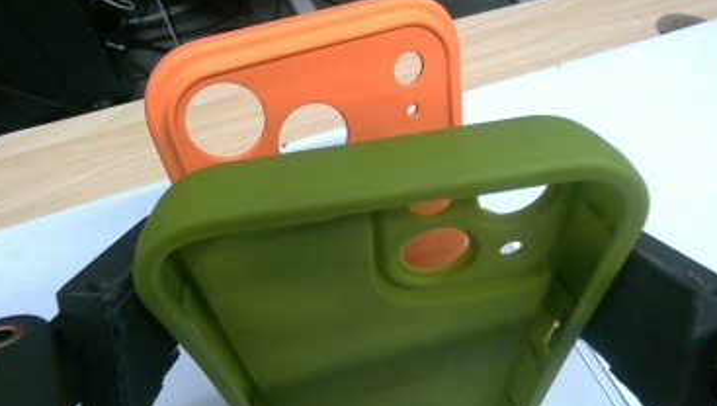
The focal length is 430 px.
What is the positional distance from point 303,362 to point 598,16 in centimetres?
40.6

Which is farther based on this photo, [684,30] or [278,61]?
[684,30]

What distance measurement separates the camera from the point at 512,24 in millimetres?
364

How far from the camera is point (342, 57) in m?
0.092

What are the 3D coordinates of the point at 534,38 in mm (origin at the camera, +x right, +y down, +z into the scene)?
(145, -137, 354)

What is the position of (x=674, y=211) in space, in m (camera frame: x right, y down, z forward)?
(0.173, 0.005, 0.238)

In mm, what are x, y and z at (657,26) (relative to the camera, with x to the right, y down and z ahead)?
(251, -149, 363)

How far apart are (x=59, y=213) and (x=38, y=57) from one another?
104.9cm

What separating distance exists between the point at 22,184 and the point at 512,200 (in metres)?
0.306

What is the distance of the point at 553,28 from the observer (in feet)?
1.187

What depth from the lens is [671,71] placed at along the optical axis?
30.1cm

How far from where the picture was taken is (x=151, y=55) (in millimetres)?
1340

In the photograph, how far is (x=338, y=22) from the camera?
3.52 inches

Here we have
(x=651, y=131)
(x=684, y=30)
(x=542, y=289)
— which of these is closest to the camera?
(x=542, y=289)

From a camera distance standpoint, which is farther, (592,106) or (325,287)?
(592,106)

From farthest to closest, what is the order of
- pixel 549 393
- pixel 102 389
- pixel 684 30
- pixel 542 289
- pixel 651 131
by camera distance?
pixel 684 30 > pixel 651 131 > pixel 549 393 > pixel 542 289 > pixel 102 389

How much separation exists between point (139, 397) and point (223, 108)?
26.5 centimetres

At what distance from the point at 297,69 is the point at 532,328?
7.5 cm

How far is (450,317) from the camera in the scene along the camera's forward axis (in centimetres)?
8.7

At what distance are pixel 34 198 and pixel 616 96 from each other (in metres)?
0.384

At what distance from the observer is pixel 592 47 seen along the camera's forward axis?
347 mm

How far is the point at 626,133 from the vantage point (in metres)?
0.269

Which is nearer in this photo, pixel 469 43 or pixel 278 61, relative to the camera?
pixel 278 61
